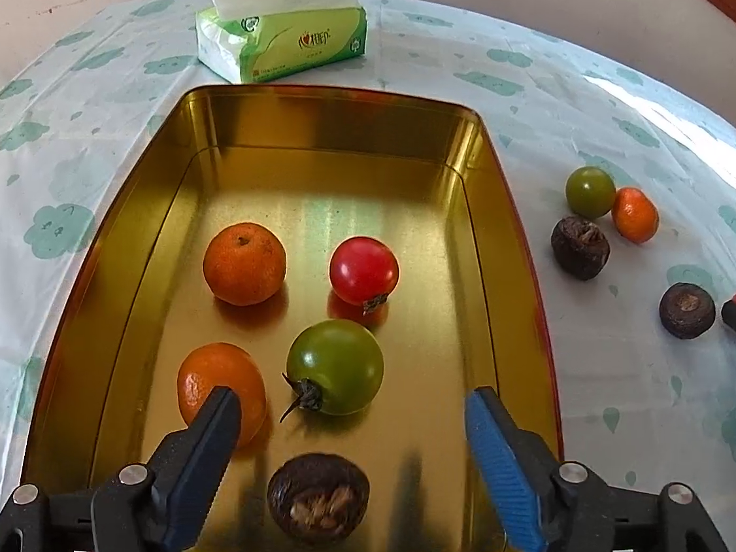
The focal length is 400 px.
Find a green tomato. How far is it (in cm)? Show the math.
Position in the image: (336, 367)
Edge pixels: (286, 368), (383, 368)
Size in the image = 383 − 286 = 97 px
True size ≈ 3.5 cm
Depth = focal length × true size / size in the image = 400 × 3.5 / 97 = 14.4 cm
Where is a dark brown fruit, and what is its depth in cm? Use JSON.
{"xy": [688, 308], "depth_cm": 18.2}
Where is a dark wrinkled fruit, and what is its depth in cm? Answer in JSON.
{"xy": [317, 497], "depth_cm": 12.1}
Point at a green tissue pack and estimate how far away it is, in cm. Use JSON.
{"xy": [267, 46], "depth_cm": 27.2}
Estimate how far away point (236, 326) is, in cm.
17.9
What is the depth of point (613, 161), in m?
0.30
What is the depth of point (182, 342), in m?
0.17
